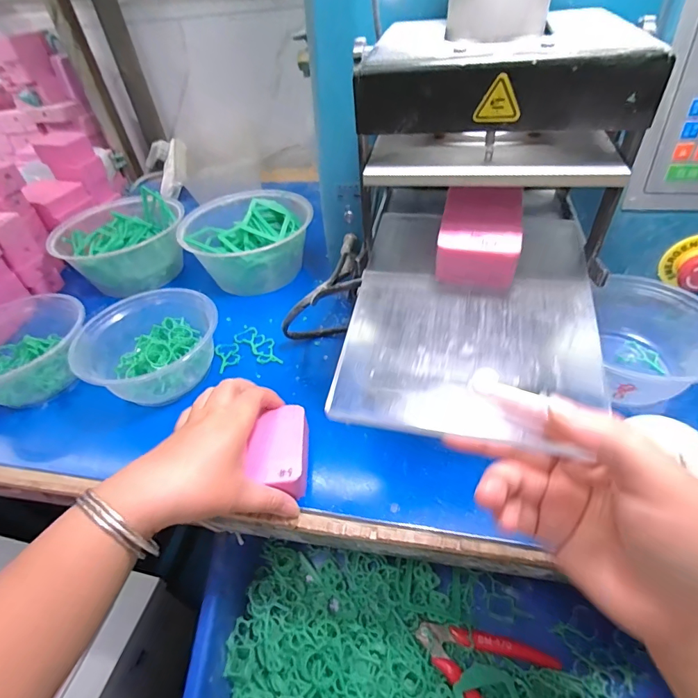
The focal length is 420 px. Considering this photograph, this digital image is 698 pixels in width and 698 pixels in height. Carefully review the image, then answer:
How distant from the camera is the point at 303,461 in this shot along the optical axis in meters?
0.318

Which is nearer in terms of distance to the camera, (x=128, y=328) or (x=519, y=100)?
(x=519, y=100)

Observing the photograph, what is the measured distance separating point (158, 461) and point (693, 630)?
28.5 cm

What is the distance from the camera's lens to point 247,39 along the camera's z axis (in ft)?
2.467

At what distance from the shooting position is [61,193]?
1.944 feet

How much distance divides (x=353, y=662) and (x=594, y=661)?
0.654 feet

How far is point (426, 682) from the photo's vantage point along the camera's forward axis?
1.125 feet

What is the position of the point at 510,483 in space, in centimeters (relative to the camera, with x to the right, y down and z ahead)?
(8.0, 6.6, 20.5)

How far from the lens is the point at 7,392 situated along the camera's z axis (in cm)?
40.6

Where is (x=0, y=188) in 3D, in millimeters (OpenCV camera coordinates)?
(-430, -198, 510)

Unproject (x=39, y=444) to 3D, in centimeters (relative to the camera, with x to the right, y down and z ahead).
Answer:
(-30.8, 9.6, 41.3)

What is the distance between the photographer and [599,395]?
201mm

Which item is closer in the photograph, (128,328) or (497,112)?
(497,112)

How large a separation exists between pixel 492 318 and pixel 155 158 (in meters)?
0.809

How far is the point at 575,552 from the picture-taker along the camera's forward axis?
20.3cm

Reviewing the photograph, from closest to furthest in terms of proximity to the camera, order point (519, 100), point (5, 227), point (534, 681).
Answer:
point (519, 100) < point (534, 681) < point (5, 227)

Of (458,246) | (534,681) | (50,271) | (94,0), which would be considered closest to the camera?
(458,246)

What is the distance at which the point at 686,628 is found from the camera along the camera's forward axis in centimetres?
16.4

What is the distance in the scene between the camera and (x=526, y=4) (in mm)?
228

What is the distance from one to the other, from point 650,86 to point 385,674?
0.436 m

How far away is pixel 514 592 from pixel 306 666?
0.197 meters

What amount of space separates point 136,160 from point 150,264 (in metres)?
0.440
